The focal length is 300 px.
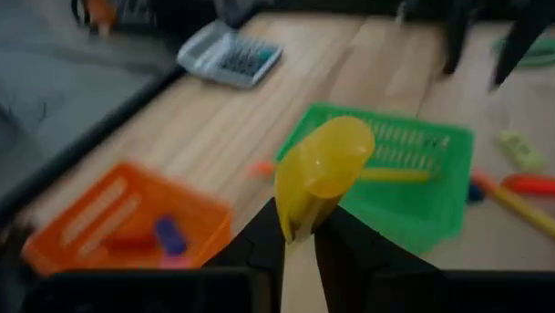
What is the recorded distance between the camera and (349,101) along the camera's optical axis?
0.397 meters

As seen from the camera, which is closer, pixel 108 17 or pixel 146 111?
pixel 146 111

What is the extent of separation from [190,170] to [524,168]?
1.138 feet

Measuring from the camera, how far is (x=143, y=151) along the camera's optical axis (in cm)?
38.7

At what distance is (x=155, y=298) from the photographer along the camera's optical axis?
1.35 inches

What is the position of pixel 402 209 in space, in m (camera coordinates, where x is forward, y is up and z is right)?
(0.272, -0.049, 0.115)

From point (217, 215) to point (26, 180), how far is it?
291 millimetres

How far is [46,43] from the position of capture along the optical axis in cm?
331.6

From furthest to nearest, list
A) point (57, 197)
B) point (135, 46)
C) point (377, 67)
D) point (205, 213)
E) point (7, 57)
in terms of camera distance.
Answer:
point (7, 57) → point (135, 46) → point (377, 67) → point (57, 197) → point (205, 213)

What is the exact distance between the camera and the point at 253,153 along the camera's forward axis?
0.355m

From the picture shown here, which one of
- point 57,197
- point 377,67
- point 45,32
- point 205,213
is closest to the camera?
point 205,213

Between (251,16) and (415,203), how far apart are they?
1.789 feet

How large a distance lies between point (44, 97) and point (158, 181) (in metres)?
2.905

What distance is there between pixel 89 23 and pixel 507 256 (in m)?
4.249

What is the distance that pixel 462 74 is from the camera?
400 mm

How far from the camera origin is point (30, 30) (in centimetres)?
356.8

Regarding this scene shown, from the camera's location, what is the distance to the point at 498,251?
0.233 meters

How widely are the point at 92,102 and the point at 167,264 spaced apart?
2.440m

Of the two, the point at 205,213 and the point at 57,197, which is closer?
the point at 205,213

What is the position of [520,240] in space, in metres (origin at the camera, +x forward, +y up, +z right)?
(0.236, -0.068, 0.197)

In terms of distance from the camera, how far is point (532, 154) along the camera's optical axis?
289mm

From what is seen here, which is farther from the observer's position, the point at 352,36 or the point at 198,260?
the point at 352,36

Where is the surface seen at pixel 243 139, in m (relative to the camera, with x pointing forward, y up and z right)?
(0.375, 0.022, -0.043)
